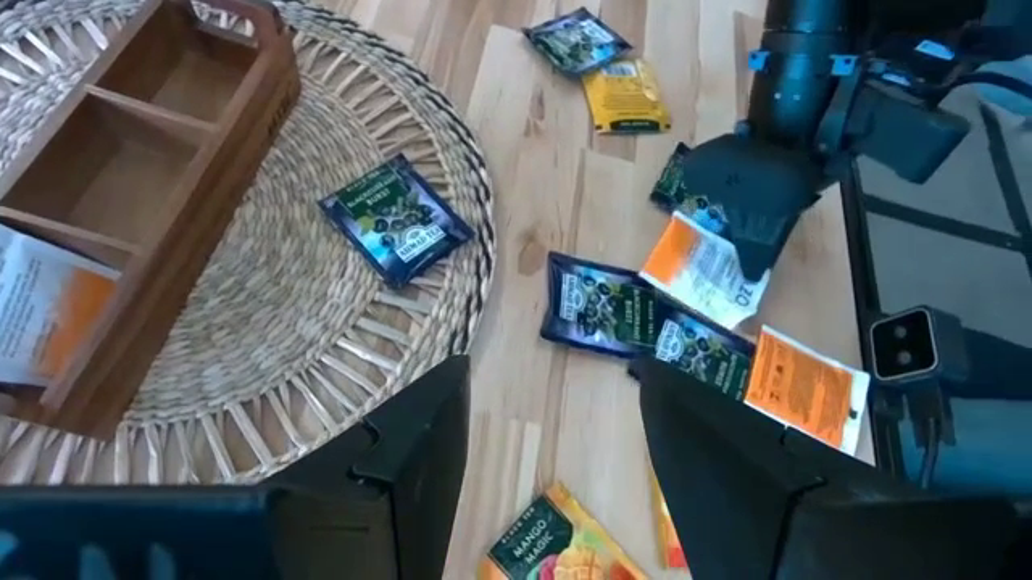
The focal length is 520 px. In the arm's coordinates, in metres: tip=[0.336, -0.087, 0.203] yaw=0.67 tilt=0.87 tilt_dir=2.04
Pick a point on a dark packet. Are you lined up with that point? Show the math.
Dark packet: pixel (395, 218)
Where the gripper would land if lowered straight down: (456, 498)
Error right in the image: about -0.050 m
Error up in the image: about 0.161 m
Image right, in the arm's axes = (cos(yaw), sin(yaw)) = (cos(0.67), sin(0.67)) = (0.784, 0.621)
Image up, in the arm's axes = (-sin(yaw), cos(yaw)) = (-0.621, 0.784)
Move = error right * image right + error up * image up = -0.050 * (0.784, 0.621) + 0.161 * (-0.621, 0.784) = (-0.139, 0.095) m
Goal = tip + move = (0.336, -0.087) + (-0.139, 0.095) = (0.197, 0.008) m
Distance to move = sqrt((-0.139)^2 + 0.095^2) = 0.168 m
Lined up (within 0.02 m)? 0.168 >= 0.02, so no
